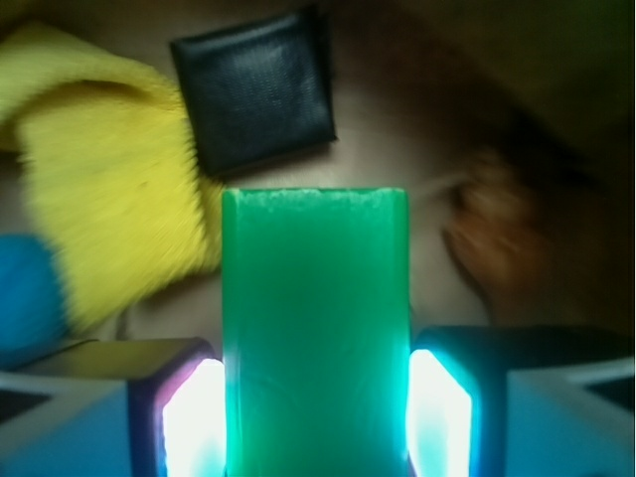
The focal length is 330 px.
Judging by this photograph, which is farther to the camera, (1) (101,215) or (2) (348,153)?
(2) (348,153)

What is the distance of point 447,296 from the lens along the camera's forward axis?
0.132 m

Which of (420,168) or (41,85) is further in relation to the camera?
(420,168)

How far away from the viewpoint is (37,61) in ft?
0.309

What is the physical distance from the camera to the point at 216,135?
10.7 cm

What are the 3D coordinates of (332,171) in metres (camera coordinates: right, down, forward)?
(0.012, -0.029, 0.131)

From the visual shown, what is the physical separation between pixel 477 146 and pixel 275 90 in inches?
3.27

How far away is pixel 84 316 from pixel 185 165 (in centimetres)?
6.1

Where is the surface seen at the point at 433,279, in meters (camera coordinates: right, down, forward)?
(0.054, 0.015, 0.132)

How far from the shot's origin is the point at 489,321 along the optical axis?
0.132 meters

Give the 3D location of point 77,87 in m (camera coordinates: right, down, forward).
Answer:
(-0.073, -0.050, 0.100)

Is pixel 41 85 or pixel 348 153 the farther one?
pixel 348 153

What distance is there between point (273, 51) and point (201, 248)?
6.9 cm

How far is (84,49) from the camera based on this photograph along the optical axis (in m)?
0.100

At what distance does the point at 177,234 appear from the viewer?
0.107 meters

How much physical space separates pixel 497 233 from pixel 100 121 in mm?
142

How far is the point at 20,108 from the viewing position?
9.5 cm

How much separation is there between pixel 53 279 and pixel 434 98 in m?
0.154

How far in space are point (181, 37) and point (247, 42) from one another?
27mm

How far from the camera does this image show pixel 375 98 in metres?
0.128

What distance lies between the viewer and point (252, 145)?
11.0 cm
